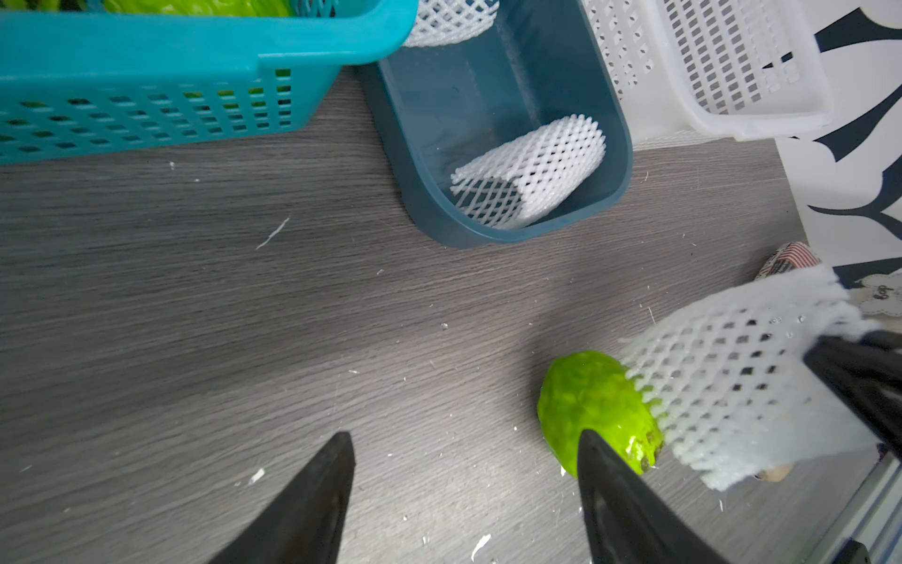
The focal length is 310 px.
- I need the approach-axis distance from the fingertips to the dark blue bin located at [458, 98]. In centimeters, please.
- Close to 20.5 centimeters.
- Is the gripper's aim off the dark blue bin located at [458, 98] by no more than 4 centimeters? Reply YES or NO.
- NO.
